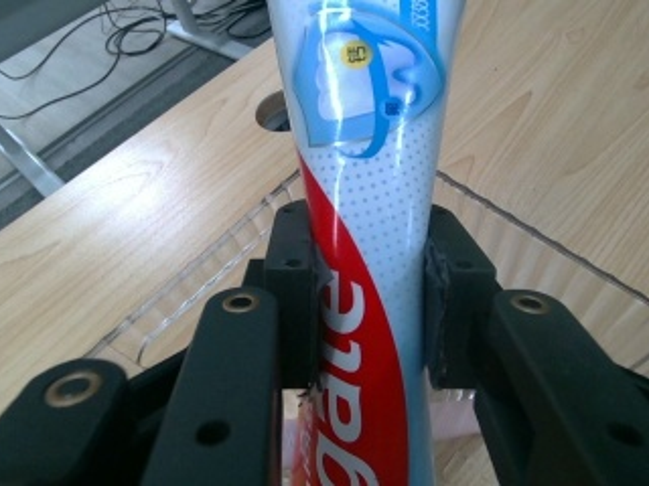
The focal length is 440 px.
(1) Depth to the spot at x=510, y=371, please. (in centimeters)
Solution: Its depth is about 6.6 cm.
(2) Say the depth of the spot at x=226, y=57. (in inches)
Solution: Looks like 58.7 in.
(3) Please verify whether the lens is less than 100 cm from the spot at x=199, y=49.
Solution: no
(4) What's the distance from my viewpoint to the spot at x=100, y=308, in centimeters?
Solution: Approximately 24.6 cm.
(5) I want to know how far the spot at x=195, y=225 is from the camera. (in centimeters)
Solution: Maybe 27.0 cm.
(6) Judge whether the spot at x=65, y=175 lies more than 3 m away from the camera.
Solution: no
